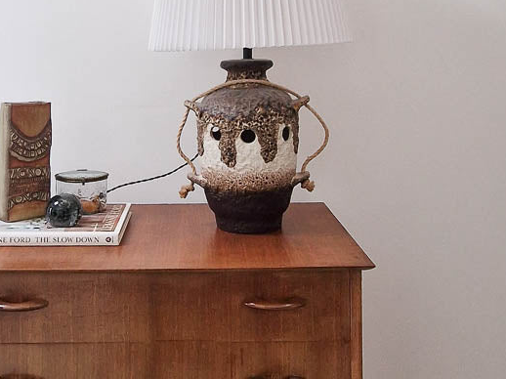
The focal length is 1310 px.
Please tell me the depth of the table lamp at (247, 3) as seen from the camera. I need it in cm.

around 215.5 centimeters

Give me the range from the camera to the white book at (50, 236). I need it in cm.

around 219.0 centimeters

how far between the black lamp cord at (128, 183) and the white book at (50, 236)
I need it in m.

around 0.455 meters

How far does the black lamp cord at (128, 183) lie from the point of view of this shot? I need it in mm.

around 2603 millimeters

